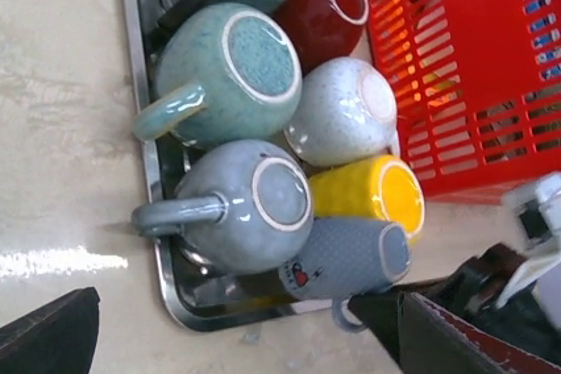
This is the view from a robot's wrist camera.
**Question:** Of the glazed yellow mug at (375, 187) and the handle at (162, 217), how many sit further left in the photo than the handle at (162, 217): one or none?
**Answer:** none

**Question:** With the camera looking straight north, which compass direction, west or east, leads from the handle at (162, 217) toward the glazed yellow mug at (375, 187)?
**Answer:** east

